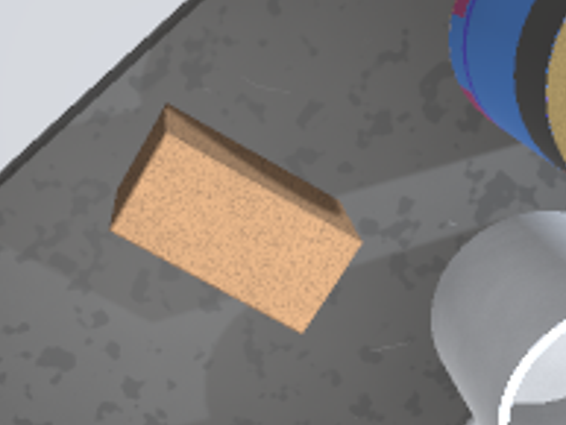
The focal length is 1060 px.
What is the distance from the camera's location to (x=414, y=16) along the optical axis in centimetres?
37.5

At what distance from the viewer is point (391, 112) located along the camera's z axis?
1.258 ft

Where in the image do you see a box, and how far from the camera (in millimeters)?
(233, 221), 335 millimeters

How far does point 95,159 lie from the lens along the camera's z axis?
377mm

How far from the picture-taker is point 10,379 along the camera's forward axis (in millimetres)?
398
